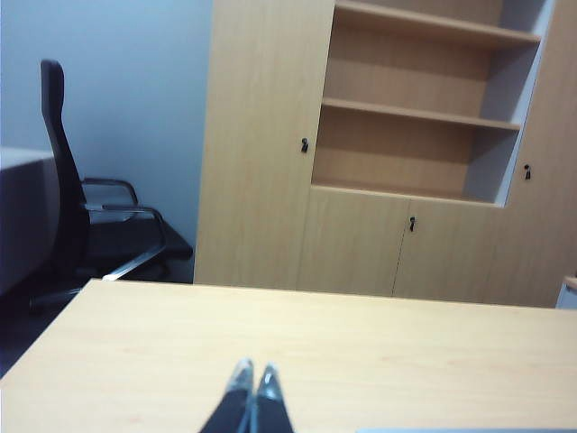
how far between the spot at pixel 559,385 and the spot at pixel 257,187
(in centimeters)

148.5 centimeters

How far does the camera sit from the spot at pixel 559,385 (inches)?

23.0 inches

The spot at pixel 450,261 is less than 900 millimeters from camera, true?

no

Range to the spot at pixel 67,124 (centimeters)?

218.6 centimeters

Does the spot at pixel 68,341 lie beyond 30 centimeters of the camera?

yes

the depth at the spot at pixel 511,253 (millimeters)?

2167 millimeters

